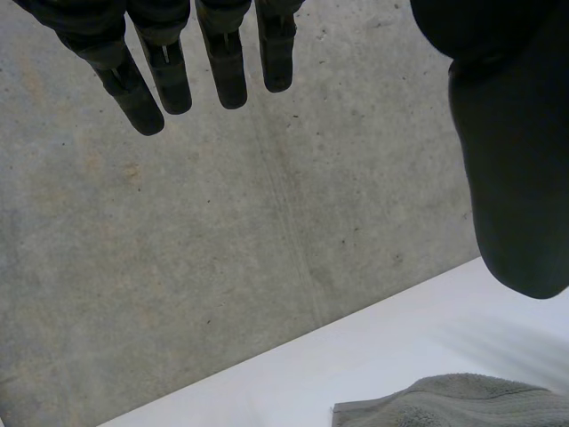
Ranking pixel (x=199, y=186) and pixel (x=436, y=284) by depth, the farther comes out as pixel (x=436, y=284).
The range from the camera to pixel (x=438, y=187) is 78.7 cm.
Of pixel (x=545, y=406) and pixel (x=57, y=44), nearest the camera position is pixel (x=545, y=406).
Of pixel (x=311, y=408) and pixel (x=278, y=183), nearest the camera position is pixel (x=311, y=408).
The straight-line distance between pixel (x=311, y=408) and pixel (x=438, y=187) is 54.6 cm.
